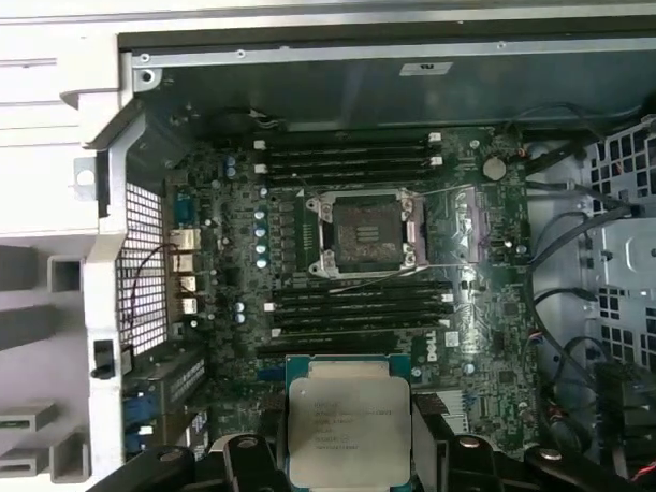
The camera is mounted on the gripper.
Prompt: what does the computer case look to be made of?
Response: Sheet metal, by the look of it

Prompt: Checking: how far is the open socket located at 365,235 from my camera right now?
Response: 36.8 centimeters

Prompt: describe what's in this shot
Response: A gripper is holding a processor over an open Dell computer case, with the motherboard, an empty CPU socket, memory slots and black cables in view.

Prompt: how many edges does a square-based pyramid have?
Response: 8 edges

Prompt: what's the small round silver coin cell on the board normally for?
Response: It keeps the clock and BIOS settings powered when the machine is off.

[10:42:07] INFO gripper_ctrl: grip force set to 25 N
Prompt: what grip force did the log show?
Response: The grip force was set to 25 N.

